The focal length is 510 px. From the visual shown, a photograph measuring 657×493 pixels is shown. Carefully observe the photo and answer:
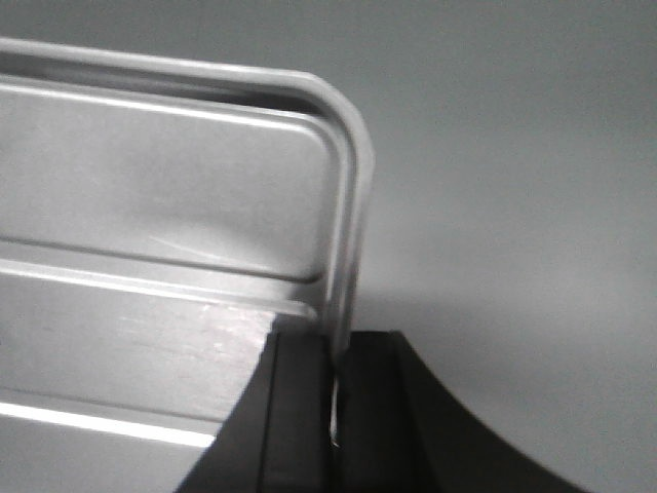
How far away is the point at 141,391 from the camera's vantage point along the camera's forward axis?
0.136 m

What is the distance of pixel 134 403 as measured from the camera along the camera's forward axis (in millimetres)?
137

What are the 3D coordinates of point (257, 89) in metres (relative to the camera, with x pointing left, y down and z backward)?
(0.015, -0.030, -0.111)

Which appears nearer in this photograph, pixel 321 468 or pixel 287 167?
pixel 321 468

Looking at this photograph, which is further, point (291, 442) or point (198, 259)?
point (198, 259)

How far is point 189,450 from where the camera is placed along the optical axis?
0.138 metres

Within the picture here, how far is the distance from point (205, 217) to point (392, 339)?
0.052 m

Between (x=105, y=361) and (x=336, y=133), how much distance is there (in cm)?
8.5

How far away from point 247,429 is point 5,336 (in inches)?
3.50

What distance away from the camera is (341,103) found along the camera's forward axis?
0.121 metres

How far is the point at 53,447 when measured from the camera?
5.58 inches

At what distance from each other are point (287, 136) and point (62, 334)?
79mm

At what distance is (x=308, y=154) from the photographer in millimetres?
116

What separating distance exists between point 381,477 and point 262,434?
0.062ft

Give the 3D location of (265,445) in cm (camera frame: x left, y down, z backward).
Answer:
(0.9, 3.2, -7.6)

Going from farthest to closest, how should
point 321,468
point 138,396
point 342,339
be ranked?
point 138,396 → point 342,339 → point 321,468

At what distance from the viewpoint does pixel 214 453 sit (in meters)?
0.073

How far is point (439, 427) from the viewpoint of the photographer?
77 mm

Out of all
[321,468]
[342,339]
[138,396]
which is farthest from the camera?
[138,396]

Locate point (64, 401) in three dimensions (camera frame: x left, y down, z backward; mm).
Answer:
(72, 47, -139)

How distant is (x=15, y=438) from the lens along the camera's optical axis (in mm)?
142

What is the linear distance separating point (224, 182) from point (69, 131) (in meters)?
0.039
